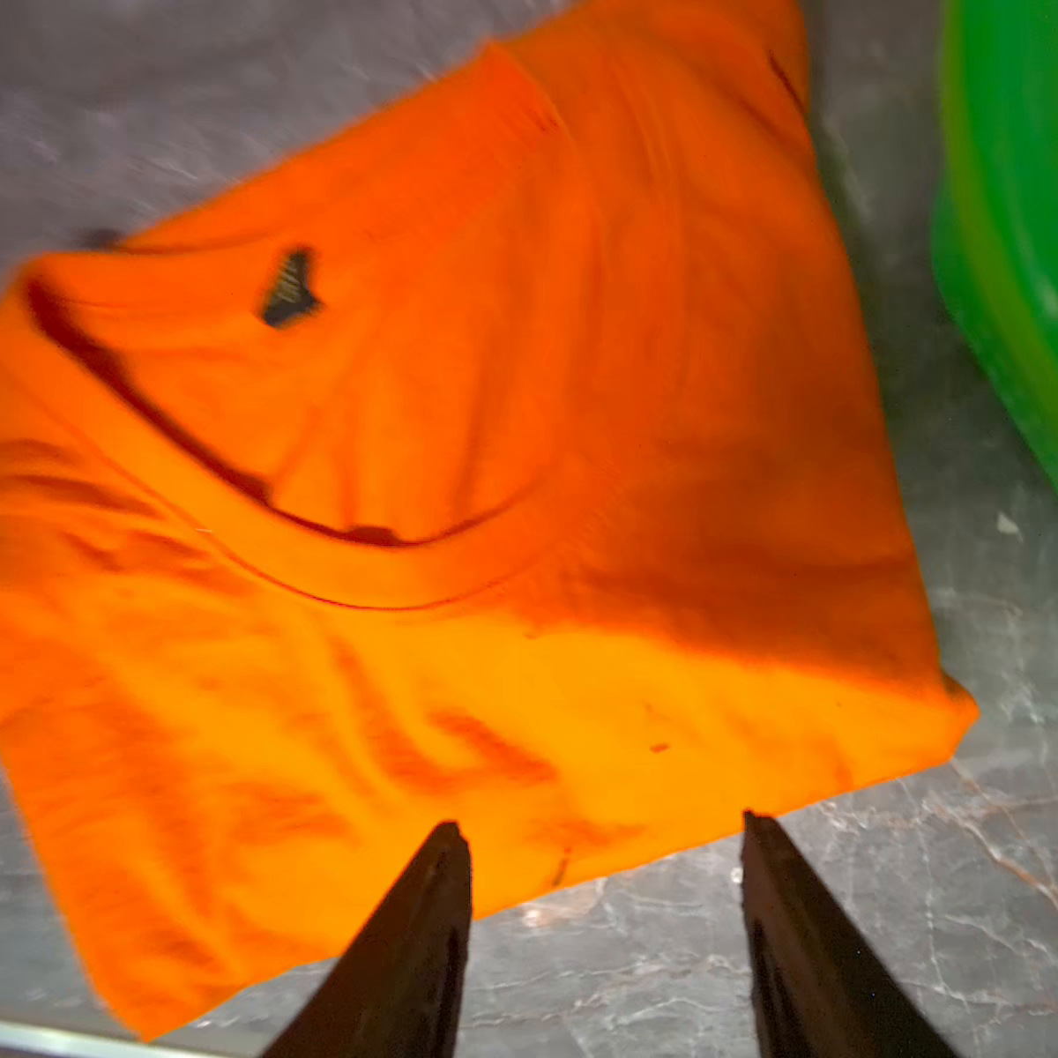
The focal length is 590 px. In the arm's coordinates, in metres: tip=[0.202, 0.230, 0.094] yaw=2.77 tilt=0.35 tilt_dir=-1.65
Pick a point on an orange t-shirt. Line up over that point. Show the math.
Orange t-shirt: at (391, 487)
Where the gripper would land: (626, 686)
Error right in the picture: about -0.065 m
Error up in the picture: about 0.050 m
Picture right, in the arm's axes = (cos(yaw), sin(yaw)) = (cos(2.77), sin(2.77)) = (-0.932, 0.363)
Picture up, in the arm's axes = (-sin(yaw), cos(yaw)) = (-0.363, -0.932)
Move = error right * picture right + error up * picture up = -0.065 * (-0.932, 0.363) + 0.050 * (-0.363, -0.932) = (0.042, -0.070) m
Target = tip + move = (0.202, 0.230) + (0.042, -0.070) = (0.244, 0.160) m
Distance to move = sqrt(0.042^2 + (-0.070)^2) = 0.082 m
Lined up to begin with (within 0.02 m)? 0.082 >= 0.02, so no
